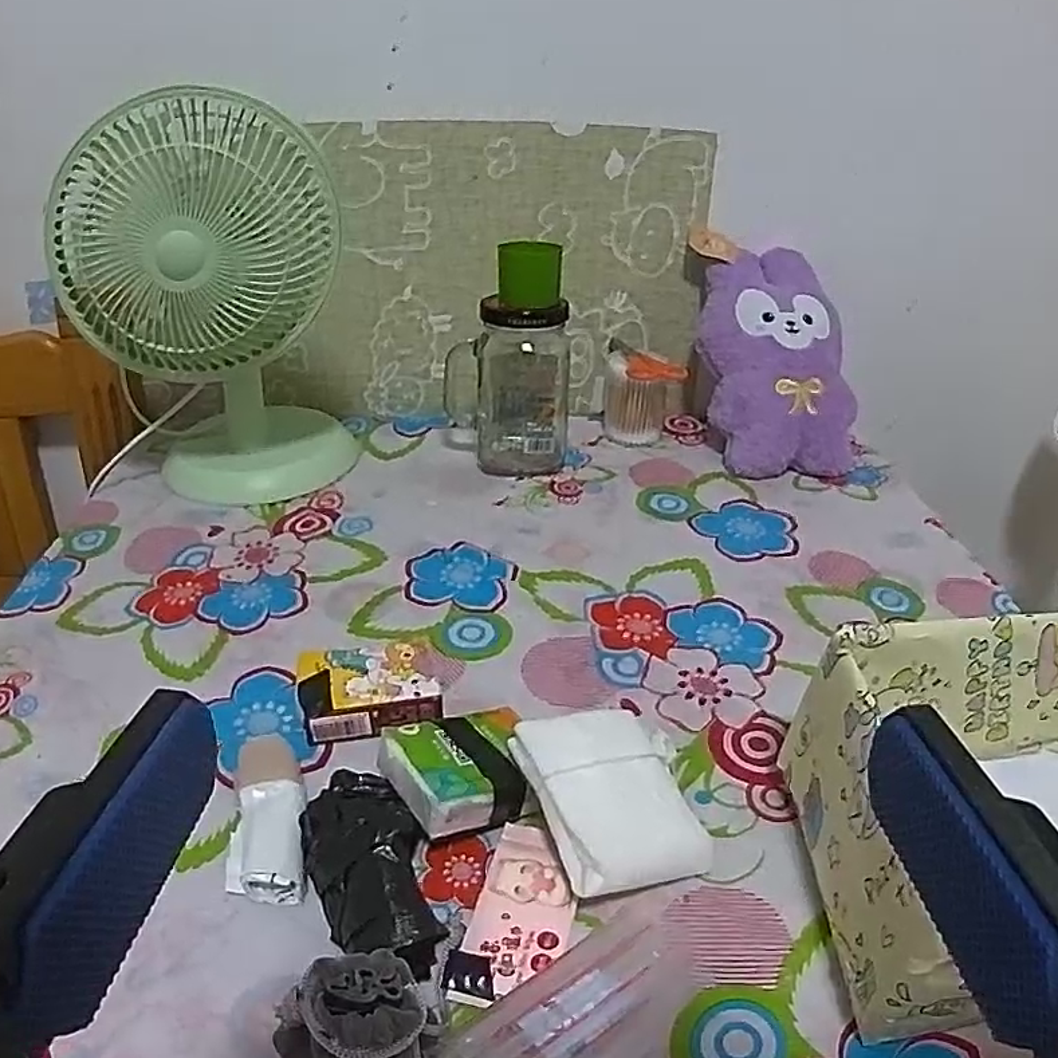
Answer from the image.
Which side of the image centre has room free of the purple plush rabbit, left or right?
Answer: left
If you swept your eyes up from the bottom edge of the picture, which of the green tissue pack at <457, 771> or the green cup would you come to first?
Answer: the green tissue pack
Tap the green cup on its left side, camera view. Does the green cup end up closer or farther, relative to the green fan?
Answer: farther
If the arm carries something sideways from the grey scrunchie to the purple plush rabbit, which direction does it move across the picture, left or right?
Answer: right
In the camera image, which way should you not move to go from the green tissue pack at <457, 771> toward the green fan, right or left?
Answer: right
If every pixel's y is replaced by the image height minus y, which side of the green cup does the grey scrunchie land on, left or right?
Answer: left
